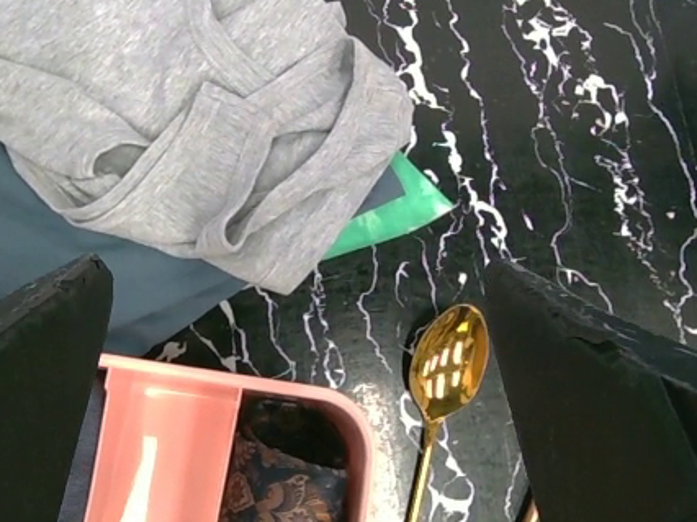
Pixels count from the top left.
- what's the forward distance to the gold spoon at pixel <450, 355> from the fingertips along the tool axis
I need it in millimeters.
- Roughly 77 mm ahead of the tips.
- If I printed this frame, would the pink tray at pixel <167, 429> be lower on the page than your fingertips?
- Yes.
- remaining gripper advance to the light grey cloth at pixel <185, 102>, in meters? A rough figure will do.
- 0.18 m from the fingertips.
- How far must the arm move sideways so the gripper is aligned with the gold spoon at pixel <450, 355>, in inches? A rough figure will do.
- 3 in right to line up with the gold spoon at pixel <450, 355>.
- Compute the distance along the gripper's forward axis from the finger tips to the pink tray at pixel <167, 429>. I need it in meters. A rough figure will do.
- 0.04 m or so.
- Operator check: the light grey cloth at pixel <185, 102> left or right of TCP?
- Left for the light grey cloth at pixel <185, 102>.
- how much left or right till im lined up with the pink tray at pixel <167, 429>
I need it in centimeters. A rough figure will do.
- About 8 cm left, I think.
